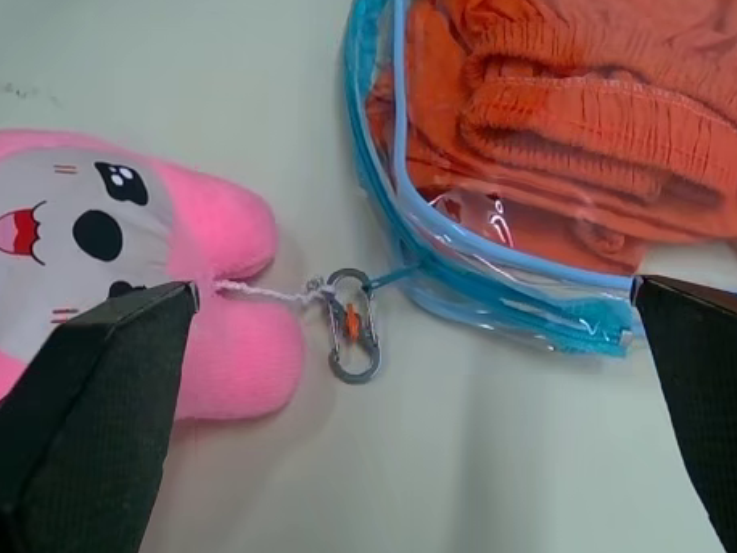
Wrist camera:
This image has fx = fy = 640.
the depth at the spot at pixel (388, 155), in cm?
roughly 18.8 centimetres
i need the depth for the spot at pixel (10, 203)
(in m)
roughly 0.140 metres
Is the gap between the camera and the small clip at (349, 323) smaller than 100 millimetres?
no
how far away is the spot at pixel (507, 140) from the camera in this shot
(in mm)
roughly 192 millimetres
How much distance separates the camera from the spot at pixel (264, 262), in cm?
roughly 19.0 centimetres
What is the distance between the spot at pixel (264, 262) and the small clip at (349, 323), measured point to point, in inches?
roughly 1.2 inches
